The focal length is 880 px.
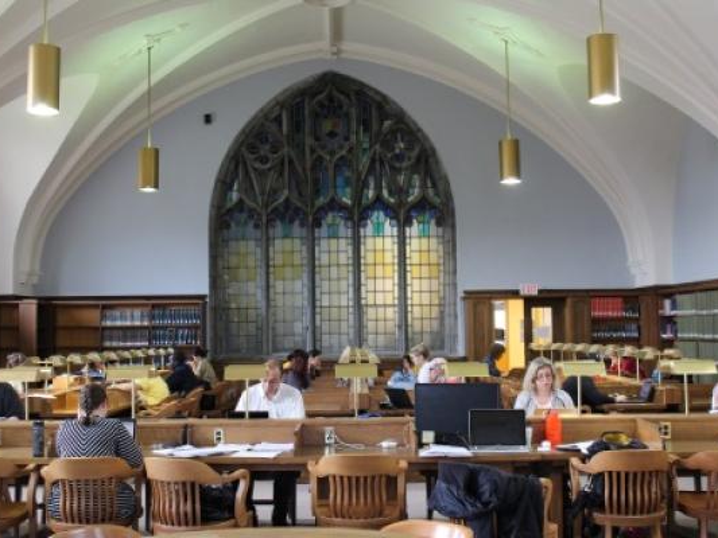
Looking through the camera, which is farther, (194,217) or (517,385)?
(194,217)

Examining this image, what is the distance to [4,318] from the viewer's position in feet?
49.1

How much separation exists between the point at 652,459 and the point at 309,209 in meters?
11.8

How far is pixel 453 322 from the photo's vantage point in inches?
630

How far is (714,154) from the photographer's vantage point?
13.1m

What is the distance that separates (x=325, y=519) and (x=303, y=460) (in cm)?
55

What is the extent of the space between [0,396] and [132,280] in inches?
342

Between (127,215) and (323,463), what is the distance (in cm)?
1189

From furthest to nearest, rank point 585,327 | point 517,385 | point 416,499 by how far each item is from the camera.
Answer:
point 585,327
point 517,385
point 416,499

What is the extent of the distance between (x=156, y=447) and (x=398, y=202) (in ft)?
35.5

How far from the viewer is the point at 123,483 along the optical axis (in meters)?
5.07

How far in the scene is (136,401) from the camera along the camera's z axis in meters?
9.42

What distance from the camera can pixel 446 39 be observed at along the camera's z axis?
13.4m

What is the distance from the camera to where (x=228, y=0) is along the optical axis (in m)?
12.6

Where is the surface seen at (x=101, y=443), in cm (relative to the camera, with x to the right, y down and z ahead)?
(-148, 101, 506)

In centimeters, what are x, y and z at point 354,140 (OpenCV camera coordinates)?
(-8, -237, 1627)

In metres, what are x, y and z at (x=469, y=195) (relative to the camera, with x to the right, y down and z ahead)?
(1.98, -1.32, 15.85)

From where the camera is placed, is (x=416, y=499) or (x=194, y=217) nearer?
(x=416, y=499)

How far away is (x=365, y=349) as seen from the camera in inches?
583

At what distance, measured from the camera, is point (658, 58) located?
31.8 ft

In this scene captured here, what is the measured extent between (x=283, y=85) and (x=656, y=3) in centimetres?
844

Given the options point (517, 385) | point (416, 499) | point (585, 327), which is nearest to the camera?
point (416, 499)
